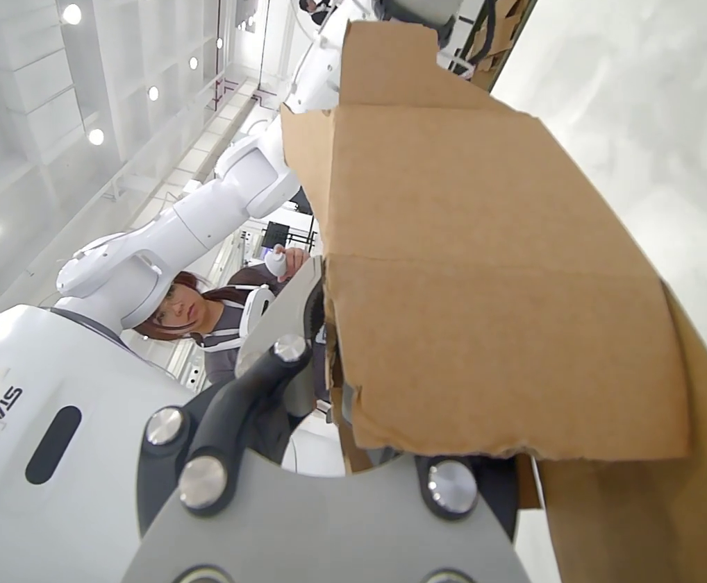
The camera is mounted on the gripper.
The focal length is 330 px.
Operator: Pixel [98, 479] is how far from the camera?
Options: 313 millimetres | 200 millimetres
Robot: 313 millimetres
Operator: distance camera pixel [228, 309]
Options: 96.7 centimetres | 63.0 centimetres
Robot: 96.7 centimetres
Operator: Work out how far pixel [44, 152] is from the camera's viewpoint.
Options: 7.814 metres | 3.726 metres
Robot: 3.726 metres
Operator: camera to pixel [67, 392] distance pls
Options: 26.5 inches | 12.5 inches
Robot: 12.5 inches
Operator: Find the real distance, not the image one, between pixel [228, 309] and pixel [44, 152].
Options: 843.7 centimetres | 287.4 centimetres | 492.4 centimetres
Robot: 492.4 centimetres
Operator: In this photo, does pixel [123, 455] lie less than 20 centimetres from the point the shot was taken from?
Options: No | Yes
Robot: No
